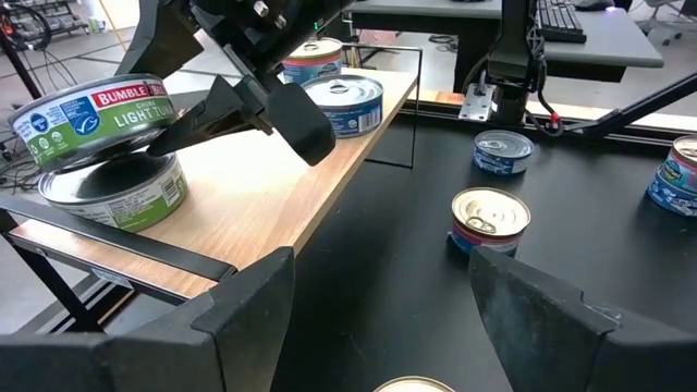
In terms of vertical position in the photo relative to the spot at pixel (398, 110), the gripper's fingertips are further down.
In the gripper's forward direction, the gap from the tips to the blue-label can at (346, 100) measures 23.9 cm.
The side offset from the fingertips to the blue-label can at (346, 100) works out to 1.5 cm left.
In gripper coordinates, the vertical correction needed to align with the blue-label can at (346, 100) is 3.0 cm up.
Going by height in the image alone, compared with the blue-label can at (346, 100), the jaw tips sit lower.
